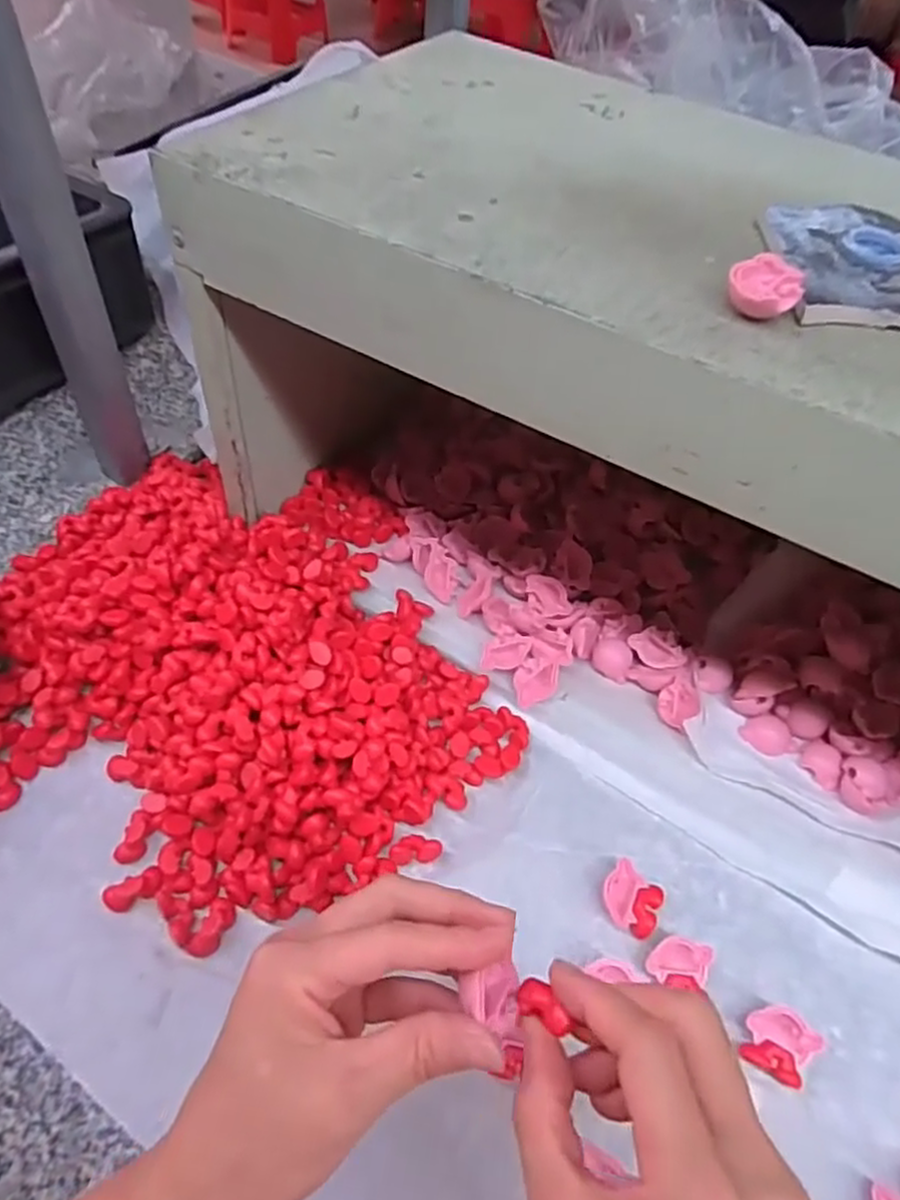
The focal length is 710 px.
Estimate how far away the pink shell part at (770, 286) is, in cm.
28.7
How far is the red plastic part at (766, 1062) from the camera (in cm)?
37.6
